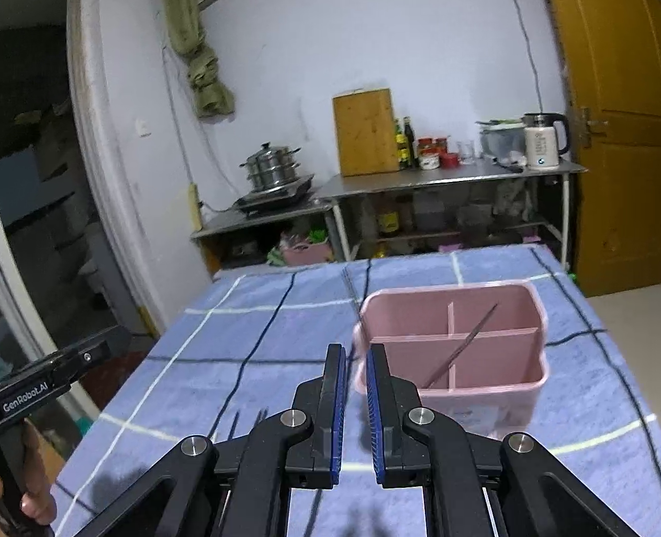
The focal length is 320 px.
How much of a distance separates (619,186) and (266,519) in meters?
1.737

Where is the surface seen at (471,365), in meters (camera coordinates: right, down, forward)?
(0.115, 0.080, 0.240)

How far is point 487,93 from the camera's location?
132.8 centimetres

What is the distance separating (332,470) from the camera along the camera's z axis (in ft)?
0.209

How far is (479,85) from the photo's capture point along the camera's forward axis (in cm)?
132.1

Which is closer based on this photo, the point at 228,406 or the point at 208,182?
the point at 228,406

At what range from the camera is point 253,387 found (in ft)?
1.350

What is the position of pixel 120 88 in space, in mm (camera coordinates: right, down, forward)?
(-939, -793, 1030)

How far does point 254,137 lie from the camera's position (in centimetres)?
172.3

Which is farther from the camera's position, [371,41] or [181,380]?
[371,41]

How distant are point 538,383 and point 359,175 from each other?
4.995 feet

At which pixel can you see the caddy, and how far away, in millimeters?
[491, 397], 193 millimeters

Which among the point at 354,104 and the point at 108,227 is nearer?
the point at 108,227

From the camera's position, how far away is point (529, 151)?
106.6 centimetres

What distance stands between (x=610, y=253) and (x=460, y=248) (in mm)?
836

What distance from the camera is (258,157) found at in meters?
1.438

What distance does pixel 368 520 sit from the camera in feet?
0.701

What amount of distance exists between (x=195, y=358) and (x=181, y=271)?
1.070 metres
